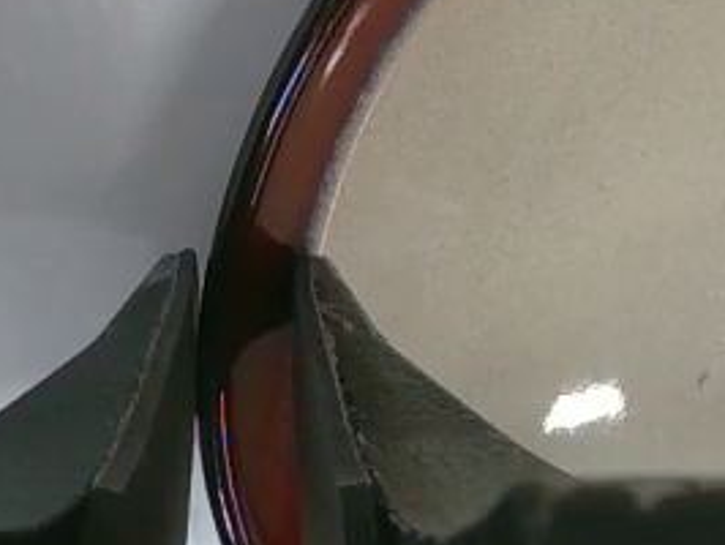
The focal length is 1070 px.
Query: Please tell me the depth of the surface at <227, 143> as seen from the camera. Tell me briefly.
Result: The camera is 147 mm from the surface at <227, 143>.
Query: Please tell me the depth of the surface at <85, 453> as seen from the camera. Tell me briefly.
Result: The camera is 81 mm from the surface at <85, 453>.
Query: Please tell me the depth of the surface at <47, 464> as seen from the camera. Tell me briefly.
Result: The camera is 78 mm from the surface at <47, 464>.
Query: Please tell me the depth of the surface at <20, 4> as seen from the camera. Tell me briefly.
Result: The camera is 132 mm from the surface at <20, 4>.
